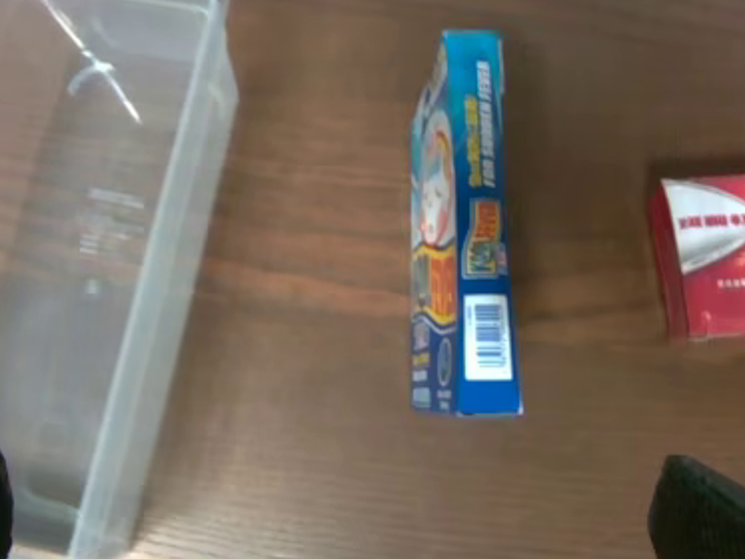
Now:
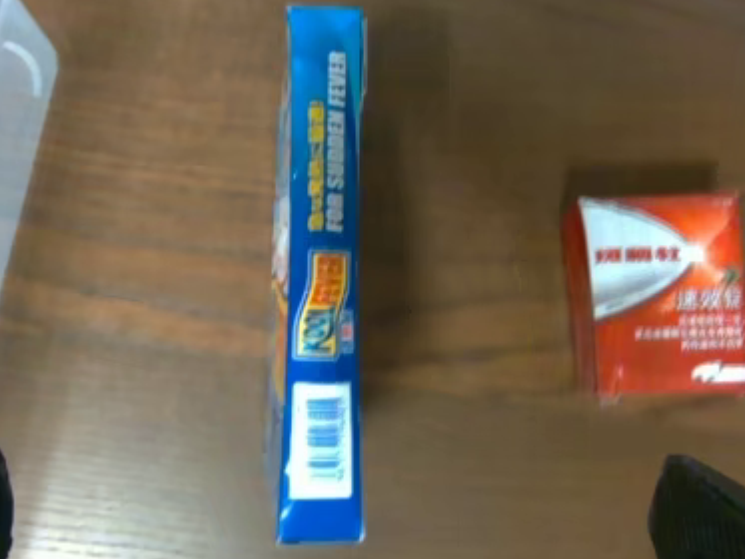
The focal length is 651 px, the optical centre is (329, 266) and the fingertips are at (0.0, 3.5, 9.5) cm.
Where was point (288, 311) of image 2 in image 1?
[455, 248]
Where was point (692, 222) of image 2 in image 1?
out of view
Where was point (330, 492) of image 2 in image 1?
[495, 374]
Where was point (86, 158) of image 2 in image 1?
[261, 165]
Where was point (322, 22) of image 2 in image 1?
[469, 41]
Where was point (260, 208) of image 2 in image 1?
[399, 199]
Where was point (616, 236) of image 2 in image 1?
[695, 207]
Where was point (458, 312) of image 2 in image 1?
[564, 279]
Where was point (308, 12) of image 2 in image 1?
[458, 34]
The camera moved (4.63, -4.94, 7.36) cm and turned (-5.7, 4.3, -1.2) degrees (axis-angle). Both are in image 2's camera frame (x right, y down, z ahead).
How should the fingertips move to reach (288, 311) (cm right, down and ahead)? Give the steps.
Match in image 1: (455, 248)
Lens distortion: small
With the camera's turn undone = (455, 248) rotated by (5.7, -4.3, 1.2) degrees = (407, 185)
Disparity in y = 185 − 311 = -126 px
Pixels from centre = 185 − 266 = -81 px
Depth = (focal length × move down − pixels from centre × move ahead) ÷ disparity = (651 × (-4.94) − (-81) × 7.36) ÷ (-126) = (-3215.94 − (-596.16)) ÷ (-126) = -2619.78 ÷ (-126) = 20.8 cm
Right of the camera = (x − centre x) × depth ÷ focal length = (288 − 329) × 20.8 ÷ 651 = -1.3 cm
Down from the camera = (y − centre y) × depth ÷ focal length = (311 − 266) × 20.8 ÷ 651 = 1.4 cm
Offset = (right, down, depth) − fingertips = (-1.3, 1.4, 20.8) − (0.0, 3.5, 9.5) = (-1.3, -2.1, 11.3) cm
Between the fingers? no
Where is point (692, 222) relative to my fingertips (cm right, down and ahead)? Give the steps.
Match in image 1: out of view, so can't triangulate
Depth by eye ≈ 27.8 cm
Right of the camera = (x − centre x) × depth ÷ focal length = (692 − 329) × 27.8 ÷ 651 = 15.5 cm
Down from the camera = (y − centre y) × depth ÷ focal length = (222 − 266) × 27.8 ÷ 651 = -1.9 cm
Offset = (right, down, depth) − fingertips = (15.5, -1.9, 27.8) − (0.0, 3.5, 9.5) = (15.5, -5.4, 18.3) cm
Between the fingers? no
